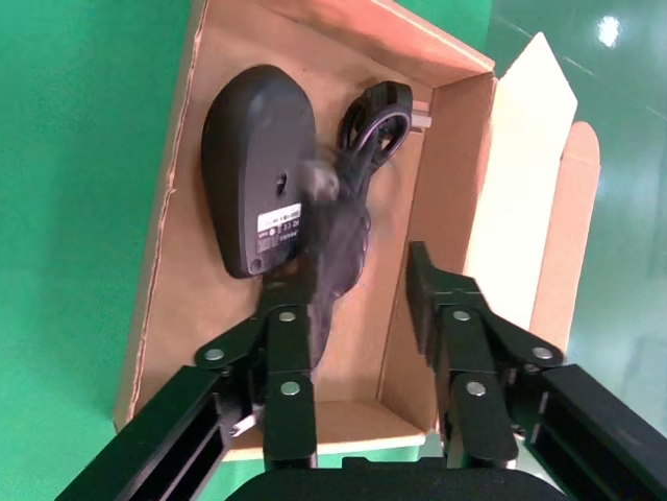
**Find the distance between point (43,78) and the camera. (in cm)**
~20.4 cm

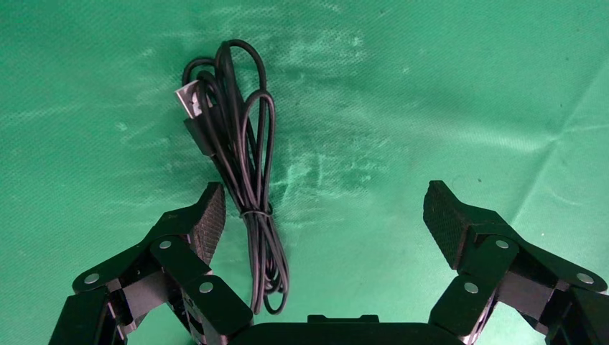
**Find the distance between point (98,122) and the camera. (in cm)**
~13.7 cm

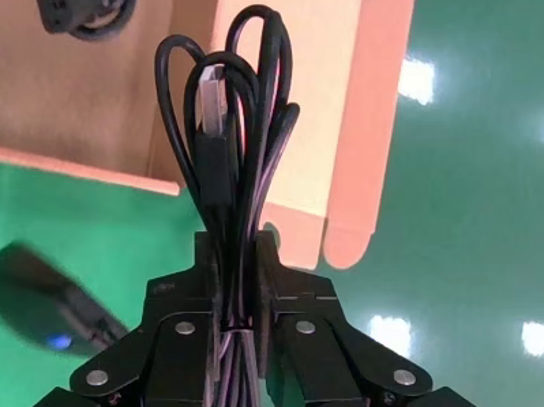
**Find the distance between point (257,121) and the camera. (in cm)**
~14.3 cm

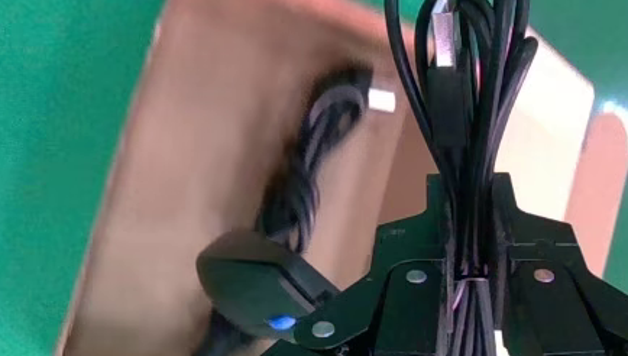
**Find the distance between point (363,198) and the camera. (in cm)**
~43.7 cm

